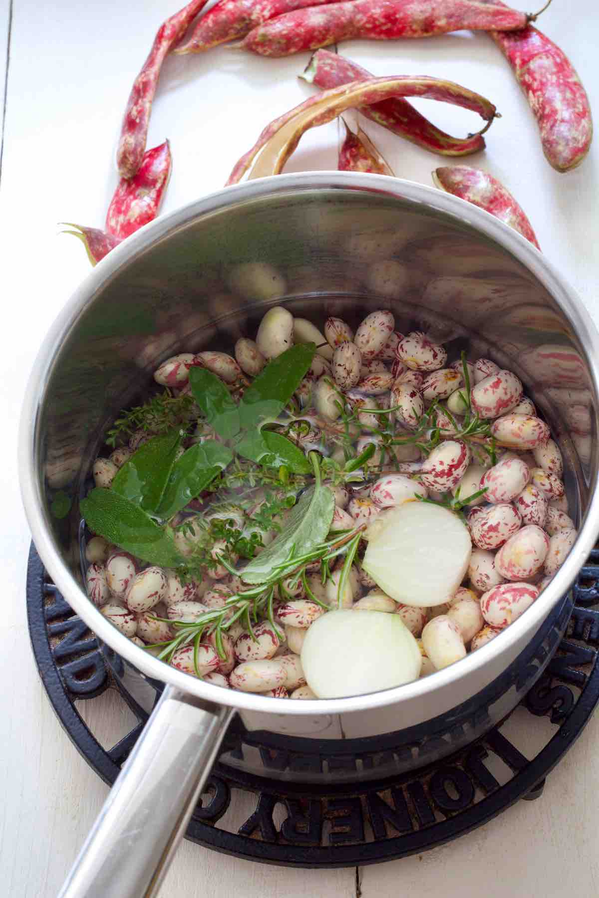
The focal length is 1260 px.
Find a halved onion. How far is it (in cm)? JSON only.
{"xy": [358, 654], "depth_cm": 38.0}
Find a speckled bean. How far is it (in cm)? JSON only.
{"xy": [520, 431], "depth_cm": 42.0}
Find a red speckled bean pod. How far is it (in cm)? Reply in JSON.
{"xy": [340, 103], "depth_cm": 46.6}
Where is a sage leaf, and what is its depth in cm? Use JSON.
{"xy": [295, 534], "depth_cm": 40.6}
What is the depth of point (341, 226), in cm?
41.8
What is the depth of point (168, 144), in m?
0.495
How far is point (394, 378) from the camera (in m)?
0.446
